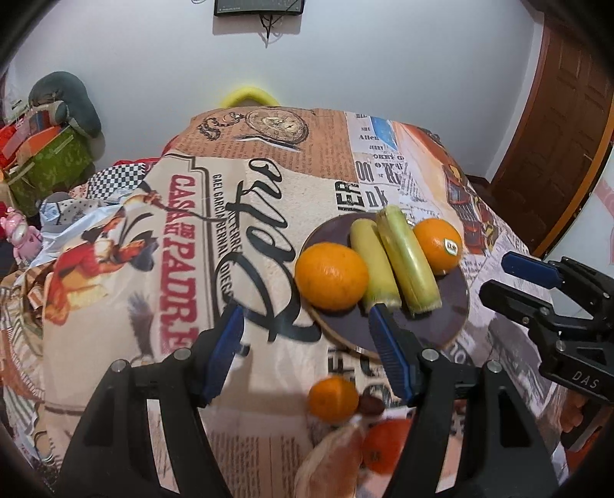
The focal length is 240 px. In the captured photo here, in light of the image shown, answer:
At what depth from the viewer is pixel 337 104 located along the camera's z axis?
3.678ft

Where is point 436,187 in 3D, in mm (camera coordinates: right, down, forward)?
(247, -114, 395)

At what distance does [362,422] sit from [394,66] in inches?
58.02

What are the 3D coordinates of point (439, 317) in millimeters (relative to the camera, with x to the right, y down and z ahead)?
(138, 74, 212)

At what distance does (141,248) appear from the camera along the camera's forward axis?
0.202 metres

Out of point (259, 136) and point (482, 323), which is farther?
point (259, 136)

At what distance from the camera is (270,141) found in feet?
1.250

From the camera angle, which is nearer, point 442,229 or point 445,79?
point 442,229

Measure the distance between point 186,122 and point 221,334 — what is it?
130.1 cm

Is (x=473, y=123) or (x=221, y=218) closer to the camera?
(x=221, y=218)

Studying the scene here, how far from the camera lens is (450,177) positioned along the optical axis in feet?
1.336

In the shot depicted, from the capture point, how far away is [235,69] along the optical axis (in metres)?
0.865

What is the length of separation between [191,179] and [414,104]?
1428 mm

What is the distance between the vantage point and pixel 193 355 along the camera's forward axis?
0.073 m

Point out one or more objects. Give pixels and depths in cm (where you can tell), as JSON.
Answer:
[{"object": "dark round plate", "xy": [441, 326], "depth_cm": 20.1}, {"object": "door", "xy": [552, 126]}, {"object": "dark chestnut-like fruit", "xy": [370, 406], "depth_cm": 15.0}, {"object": "red fruit", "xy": [383, 444]}]

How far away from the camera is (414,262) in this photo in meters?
0.208

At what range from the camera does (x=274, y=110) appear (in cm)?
46.0

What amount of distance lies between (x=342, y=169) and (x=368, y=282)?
0.253m
